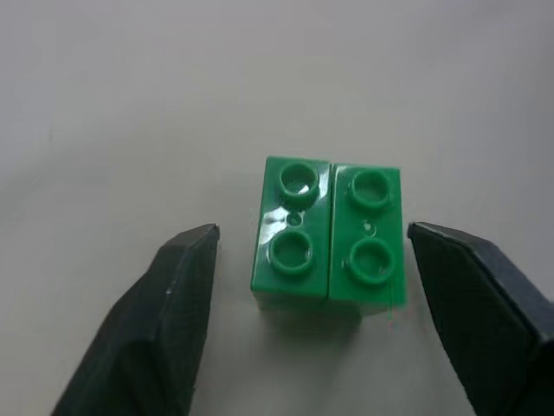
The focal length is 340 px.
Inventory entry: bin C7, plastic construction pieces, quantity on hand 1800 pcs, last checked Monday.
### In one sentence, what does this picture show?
Two green studded toy bricks sit side by side on a pale surface between two dark gripper jaws.

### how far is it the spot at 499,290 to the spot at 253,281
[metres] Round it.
About 0.05 metres, straight-line.

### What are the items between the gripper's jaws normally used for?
They are normally snapped together to build toy models.

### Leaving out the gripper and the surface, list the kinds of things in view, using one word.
Bricks

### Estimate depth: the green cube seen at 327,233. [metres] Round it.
Estimated at 0.08 metres.

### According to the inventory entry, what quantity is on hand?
1800 pcs

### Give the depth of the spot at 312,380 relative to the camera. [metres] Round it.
Maybe 0.09 metres.

